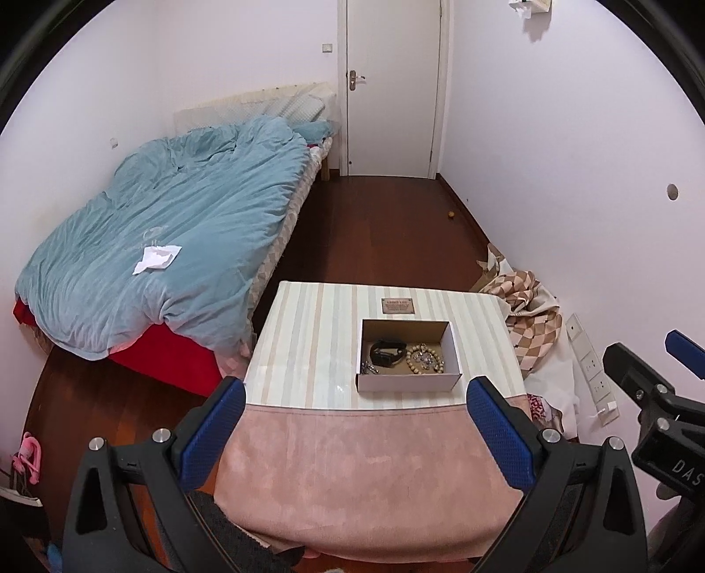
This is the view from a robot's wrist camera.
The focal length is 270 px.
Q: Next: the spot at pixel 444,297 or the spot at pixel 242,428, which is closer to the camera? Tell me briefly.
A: It's the spot at pixel 242,428.
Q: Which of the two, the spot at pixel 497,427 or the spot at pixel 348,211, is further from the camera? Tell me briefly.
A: Probably the spot at pixel 348,211.
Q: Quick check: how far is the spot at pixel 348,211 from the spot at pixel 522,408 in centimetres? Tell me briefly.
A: roughly 172.2 cm
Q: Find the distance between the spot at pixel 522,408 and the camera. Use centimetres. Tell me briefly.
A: I'd estimate 43.2 cm.
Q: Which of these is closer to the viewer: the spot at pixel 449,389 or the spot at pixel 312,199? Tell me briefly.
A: It's the spot at pixel 449,389.
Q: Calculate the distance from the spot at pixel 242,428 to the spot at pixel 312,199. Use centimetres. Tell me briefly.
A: About 192.2 cm, straight-line.
